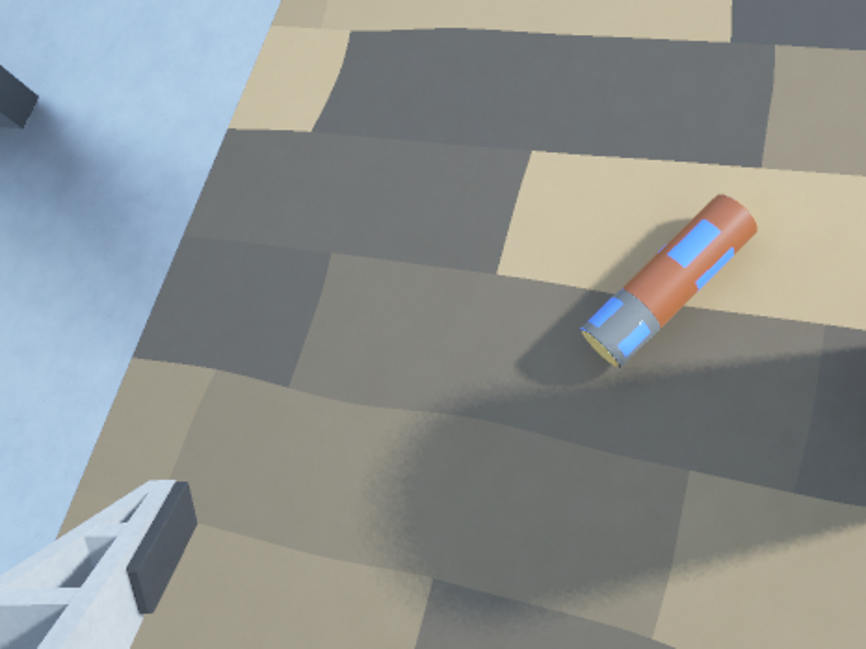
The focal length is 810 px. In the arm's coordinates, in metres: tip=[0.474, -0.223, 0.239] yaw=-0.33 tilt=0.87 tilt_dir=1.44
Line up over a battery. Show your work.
Battery: pixel (669, 279)
Where the gripper would land, going straight down: (665, 587)
Offset right in the image ~ 0.011 m
Offset up in the image ~ 0.091 m
Image right, in the arm's axes = (cos(yaw), sin(yaw)) = (cos(-0.33), sin(-0.33)) = (0.946, -0.324)
Image up, in the arm's axes = (-sin(yaw), cos(yaw)) = (0.324, 0.946)
Move = offset right * image right + offset up * image up = 0.011 * (0.946, -0.324) + 0.091 * (0.324, 0.946) = (0.040, 0.083) m
Target = tip + move = (0.474, -0.223) + (0.040, 0.083) = (0.514, -0.140) m
Length of the move = sqrt(0.040**2 + 0.083**2) = 0.092 m
Already lined up (within 0.02 m)? 0.092 >= 0.02, so no
